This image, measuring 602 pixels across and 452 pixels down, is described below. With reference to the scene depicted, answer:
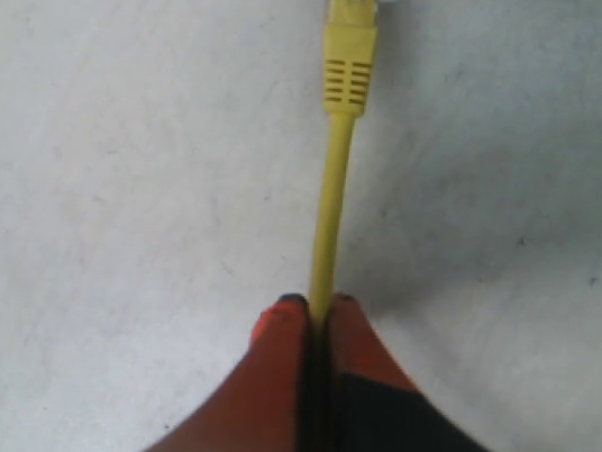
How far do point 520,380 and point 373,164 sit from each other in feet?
0.21

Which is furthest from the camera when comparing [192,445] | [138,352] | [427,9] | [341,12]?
[138,352]

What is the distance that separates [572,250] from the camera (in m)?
0.13

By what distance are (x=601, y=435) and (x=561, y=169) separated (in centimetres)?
6.4

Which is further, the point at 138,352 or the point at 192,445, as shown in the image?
the point at 138,352

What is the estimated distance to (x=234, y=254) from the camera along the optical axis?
14.2 cm

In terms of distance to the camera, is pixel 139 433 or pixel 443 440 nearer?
pixel 443 440

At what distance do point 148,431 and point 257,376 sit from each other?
0.08 meters

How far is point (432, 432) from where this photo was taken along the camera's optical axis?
72 millimetres

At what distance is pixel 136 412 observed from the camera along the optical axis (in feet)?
0.49

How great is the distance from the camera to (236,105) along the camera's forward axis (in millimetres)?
136

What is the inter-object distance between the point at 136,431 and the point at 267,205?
69mm

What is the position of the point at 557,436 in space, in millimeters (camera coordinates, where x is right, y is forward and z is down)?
(62, 137, 50)

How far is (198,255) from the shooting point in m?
0.14

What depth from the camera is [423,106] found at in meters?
0.13

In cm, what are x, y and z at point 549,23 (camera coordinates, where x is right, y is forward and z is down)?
(5.7, 12.4, -4.7)

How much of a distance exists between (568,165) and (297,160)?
0.06 metres

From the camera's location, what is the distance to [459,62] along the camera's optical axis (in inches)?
5.04

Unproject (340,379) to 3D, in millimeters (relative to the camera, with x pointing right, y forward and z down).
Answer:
(6, 85, 23)

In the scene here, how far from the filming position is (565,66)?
0.12 metres

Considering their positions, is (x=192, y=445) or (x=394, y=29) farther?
(x=394, y=29)

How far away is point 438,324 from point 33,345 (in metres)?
0.11

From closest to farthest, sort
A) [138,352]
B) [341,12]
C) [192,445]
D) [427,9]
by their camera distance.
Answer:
[192,445]
[341,12]
[427,9]
[138,352]
